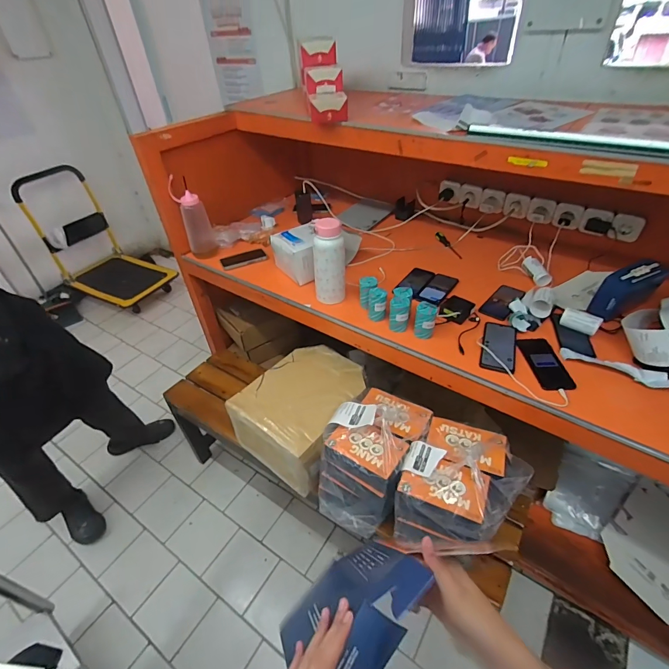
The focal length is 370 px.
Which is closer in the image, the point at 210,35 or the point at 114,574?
the point at 114,574

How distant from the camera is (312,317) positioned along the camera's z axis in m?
1.137

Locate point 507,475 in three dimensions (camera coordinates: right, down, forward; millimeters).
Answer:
(376, 306, 807)

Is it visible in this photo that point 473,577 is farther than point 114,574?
No

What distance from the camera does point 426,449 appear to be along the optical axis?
0.825m

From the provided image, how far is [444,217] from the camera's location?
1378 mm

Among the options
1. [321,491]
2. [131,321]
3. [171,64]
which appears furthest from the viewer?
[131,321]

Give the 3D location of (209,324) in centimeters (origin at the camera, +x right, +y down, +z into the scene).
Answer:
(-52.8, -4.1, 157.4)

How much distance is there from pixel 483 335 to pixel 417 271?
0.335m

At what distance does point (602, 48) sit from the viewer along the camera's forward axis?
106.7 centimetres

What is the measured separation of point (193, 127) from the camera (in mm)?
1228

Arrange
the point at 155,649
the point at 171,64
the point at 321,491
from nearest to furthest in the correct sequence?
the point at 321,491 → the point at 155,649 → the point at 171,64

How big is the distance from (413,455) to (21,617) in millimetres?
1351

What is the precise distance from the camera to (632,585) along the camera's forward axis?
1.009 meters

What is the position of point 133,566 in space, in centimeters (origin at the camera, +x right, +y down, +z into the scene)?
(-71.1, 81.8, 131.4)

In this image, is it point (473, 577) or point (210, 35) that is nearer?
point (473, 577)

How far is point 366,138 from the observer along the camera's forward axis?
44.20 inches

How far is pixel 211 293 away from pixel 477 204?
107.6 centimetres

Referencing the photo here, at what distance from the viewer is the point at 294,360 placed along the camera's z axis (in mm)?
1167

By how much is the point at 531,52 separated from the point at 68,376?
177.1 cm

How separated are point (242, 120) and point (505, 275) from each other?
1.038 m

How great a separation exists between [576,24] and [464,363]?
41.31 inches

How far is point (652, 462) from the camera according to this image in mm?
692
